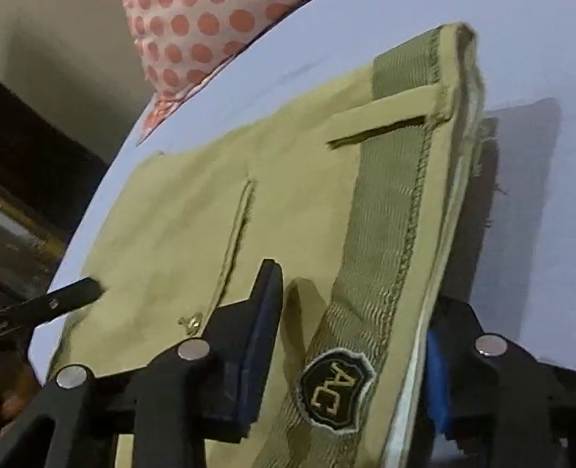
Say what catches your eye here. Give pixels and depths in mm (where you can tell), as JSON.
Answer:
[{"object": "pants", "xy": [172, 232]}, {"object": "waistband", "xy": [380, 266], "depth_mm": 112}]

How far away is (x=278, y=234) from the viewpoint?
0.158 metres

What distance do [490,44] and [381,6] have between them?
11.8 centimetres

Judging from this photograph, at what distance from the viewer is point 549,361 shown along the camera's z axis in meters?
0.085

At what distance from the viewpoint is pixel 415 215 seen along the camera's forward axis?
4.26 inches

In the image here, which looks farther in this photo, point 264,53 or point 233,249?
point 264,53

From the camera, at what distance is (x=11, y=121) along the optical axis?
0.837 meters

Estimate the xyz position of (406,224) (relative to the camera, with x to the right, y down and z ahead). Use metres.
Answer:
(0.032, -0.002, 0.110)

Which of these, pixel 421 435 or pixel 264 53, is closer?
pixel 421 435

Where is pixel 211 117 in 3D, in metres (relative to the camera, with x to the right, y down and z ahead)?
(-0.073, -0.107, 0.375)

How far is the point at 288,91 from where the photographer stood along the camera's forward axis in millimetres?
268

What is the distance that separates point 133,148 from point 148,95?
0.376 meters

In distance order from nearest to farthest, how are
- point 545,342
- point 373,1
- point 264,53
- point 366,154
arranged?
point 545,342 < point 366,154 < point 373,1 < point 264,53

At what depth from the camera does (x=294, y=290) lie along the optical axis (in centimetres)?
13.4

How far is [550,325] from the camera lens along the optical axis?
89 millimetres

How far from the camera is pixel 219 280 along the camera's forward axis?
182 millimetres

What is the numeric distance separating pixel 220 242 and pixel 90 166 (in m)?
0.939
